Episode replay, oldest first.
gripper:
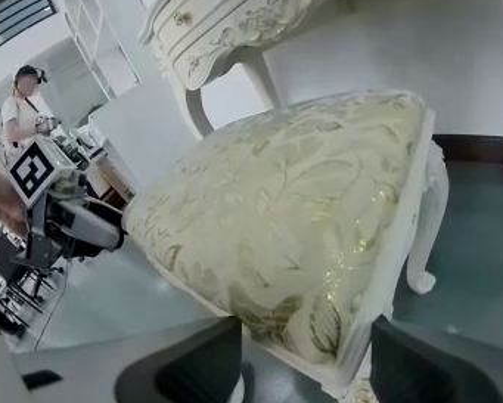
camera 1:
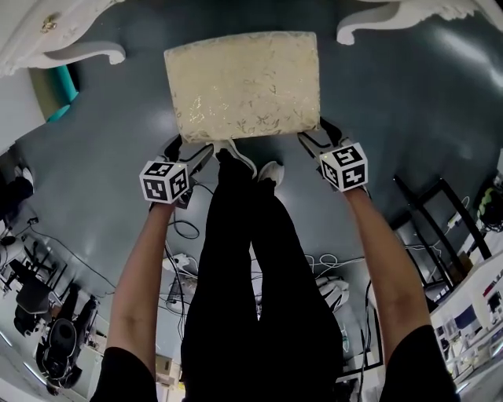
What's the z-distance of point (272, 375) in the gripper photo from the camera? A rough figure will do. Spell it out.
forty-two centimetres
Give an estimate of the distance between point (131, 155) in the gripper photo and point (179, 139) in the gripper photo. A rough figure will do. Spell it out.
twenty-nine centimetres
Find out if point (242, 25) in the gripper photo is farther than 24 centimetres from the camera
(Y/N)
Y
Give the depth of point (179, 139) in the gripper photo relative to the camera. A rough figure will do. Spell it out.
one hundred thirty-seven centimetres
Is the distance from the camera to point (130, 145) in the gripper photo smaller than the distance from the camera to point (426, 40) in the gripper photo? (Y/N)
N
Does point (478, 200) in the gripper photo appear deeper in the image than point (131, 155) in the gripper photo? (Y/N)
N
